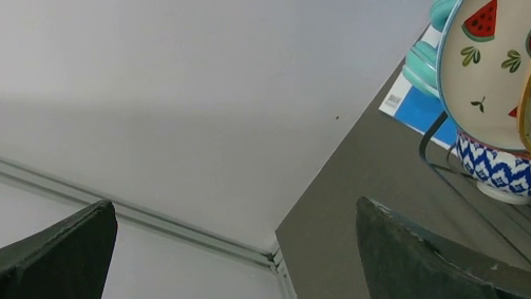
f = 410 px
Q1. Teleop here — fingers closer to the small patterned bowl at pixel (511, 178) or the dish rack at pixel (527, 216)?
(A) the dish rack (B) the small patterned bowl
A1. B

